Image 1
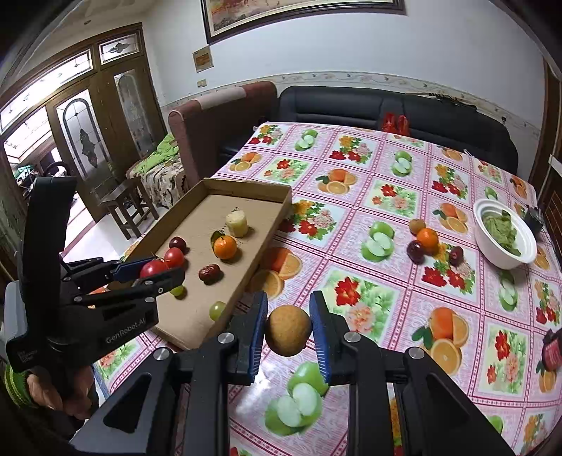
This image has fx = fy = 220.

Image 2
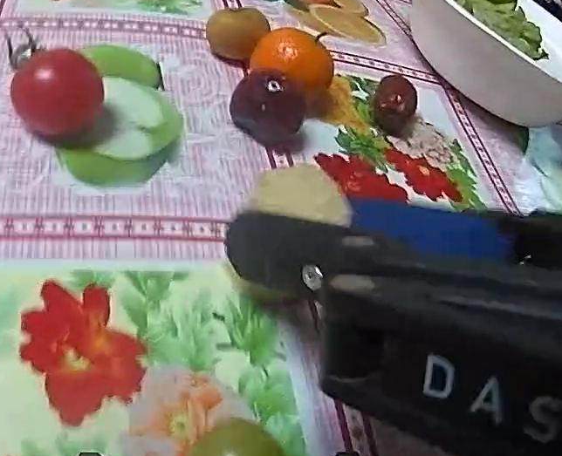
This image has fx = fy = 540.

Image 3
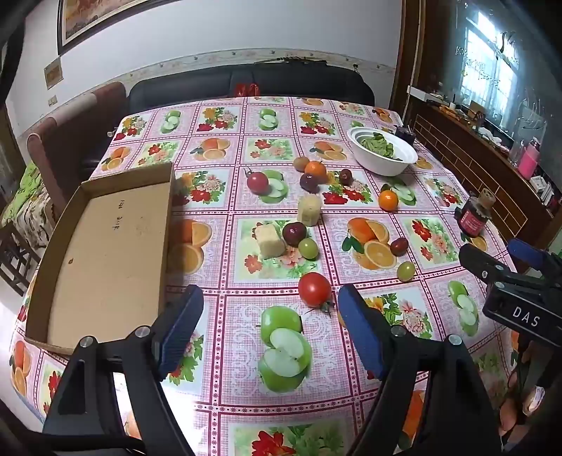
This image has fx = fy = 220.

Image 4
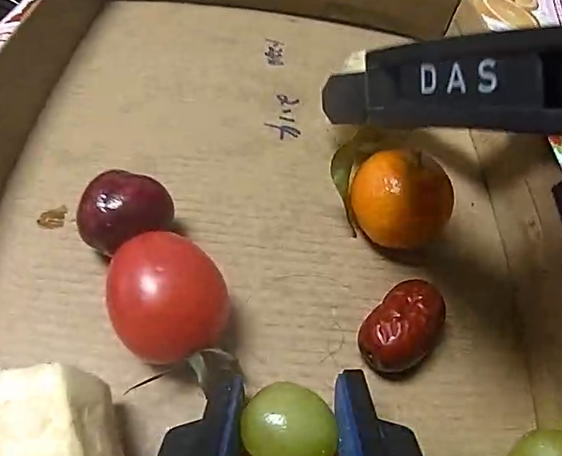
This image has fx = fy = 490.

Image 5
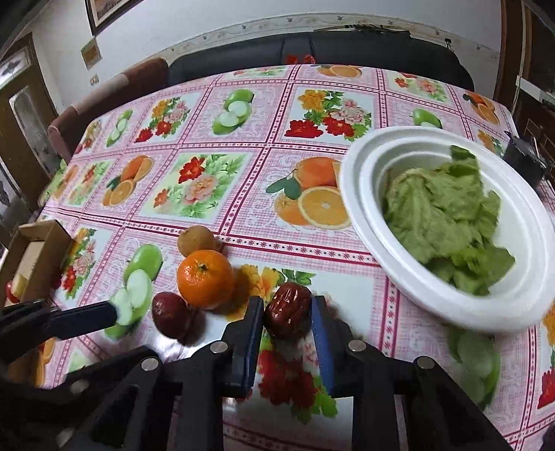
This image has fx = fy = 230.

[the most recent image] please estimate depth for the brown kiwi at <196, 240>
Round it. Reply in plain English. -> The depth is 14 cm.
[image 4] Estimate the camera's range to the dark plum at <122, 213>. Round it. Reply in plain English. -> About 13 cm.
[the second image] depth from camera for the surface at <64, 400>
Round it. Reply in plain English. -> 12 cm.
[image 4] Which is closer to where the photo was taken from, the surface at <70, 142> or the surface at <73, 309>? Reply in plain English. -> The surface at <73, 309> is closest.
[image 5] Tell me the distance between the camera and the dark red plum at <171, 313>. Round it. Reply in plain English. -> 12 cm from the camera.
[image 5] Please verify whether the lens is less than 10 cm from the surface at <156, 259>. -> Nope
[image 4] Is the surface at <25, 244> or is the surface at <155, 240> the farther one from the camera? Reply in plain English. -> The surface at <25, 244> is further.
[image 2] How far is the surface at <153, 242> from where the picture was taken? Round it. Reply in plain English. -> Roughly 16 cm from the viewpoint.
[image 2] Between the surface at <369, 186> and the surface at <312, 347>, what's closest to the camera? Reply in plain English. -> The surface at <312, 347>, by the look of it.
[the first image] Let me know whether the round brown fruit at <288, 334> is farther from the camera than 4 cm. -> Yep
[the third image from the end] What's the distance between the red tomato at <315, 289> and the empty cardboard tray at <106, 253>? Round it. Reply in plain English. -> Somewhere around 27 cm.
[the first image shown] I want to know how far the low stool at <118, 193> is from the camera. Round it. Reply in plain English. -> Roughly 141 cm.
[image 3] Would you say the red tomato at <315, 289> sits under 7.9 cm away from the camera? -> Nope
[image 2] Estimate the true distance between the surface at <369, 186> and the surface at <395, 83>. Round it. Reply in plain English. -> About 6 cm, straight-line.
